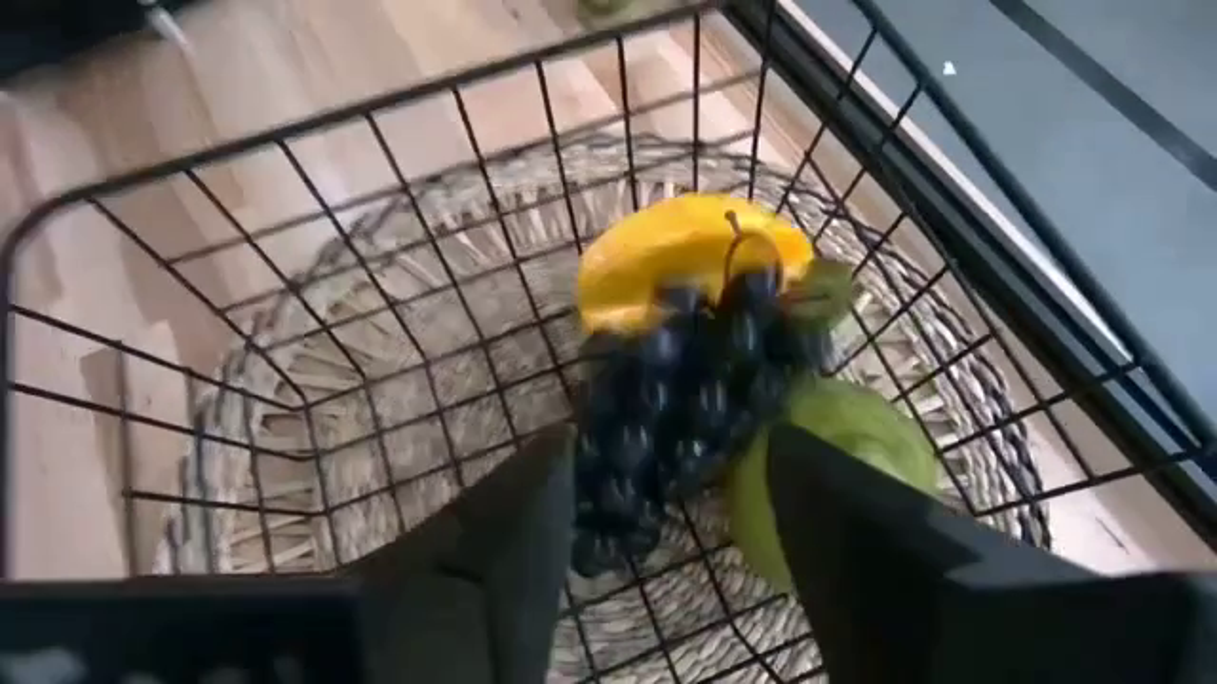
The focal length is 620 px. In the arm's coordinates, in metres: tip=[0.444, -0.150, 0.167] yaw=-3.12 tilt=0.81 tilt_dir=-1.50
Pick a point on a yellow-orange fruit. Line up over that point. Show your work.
Yellow-orange fruit: pixel (687, 257)
Where the gripper would land: (663, 556)
Error right in the picture ≈ 0.010 m
Error up in the picture ≈ 0.100 m
Picture right, in the arm's axes = (cos(yaw), sin(yaw)) = (cos(-3.12), sin(-3.12)) = (-1.000, -0.022)
Picture up, in the arm's axes = (-sin(yaw), cos(yaw)) = (0.022, -1.000)
Move = error right × picture right + error up × picture up = 0.010 × (-1.000, -0.022) + 0.100 × (0.022, -1.000) = (-0.008, -0.100) m
Goal = tip + move = (0.444, -0.150) + (-0.008, -0.100) = (0.436, -0.250) m
Distance to move = √((-0.008)² + (-0.100)²) = 0.100 m
Already lined up (within 0.02 m)? 0.100 ≥ 0.02, so no
